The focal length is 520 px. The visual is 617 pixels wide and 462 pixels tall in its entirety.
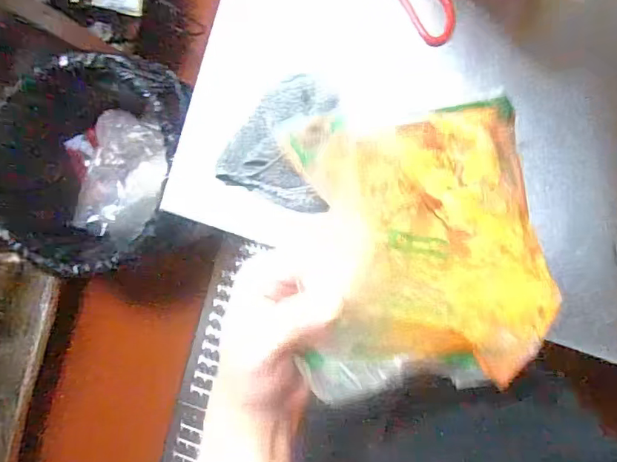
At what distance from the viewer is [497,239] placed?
0.362 metres

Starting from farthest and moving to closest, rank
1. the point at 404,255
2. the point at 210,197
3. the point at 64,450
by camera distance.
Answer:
1. the point at 64,450
2. the point at 210,197
3. the point at 404,255

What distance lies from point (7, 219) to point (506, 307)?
1.163 meters

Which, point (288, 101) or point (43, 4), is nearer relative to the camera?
point (288, 101)

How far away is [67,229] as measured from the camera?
4.072 ft

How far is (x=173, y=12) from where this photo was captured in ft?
4.747

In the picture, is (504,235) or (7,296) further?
(7,296)

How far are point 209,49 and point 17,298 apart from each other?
1.053 metres

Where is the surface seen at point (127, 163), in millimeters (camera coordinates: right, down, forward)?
(-443, -167, 1281)

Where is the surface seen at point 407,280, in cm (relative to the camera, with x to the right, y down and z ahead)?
(6.2, 3.1, 32.0)

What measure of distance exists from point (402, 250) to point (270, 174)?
0.300 metres

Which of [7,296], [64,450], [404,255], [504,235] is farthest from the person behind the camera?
[64,450]

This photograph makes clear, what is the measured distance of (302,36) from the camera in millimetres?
628

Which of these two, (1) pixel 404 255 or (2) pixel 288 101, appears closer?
(1) pixel 404 255

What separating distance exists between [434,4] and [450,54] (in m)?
0.059

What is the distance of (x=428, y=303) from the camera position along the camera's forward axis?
0.320 meters

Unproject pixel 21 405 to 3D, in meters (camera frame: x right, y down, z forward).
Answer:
(-0.794, 0.484, 1.457)

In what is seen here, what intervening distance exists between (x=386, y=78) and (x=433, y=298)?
0.384 metres

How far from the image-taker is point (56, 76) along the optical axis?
4.027ft

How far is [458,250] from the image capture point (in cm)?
34.4

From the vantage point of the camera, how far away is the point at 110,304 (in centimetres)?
146.4

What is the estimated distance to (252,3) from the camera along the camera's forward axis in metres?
0.622

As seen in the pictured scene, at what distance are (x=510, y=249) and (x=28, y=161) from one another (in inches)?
46.49
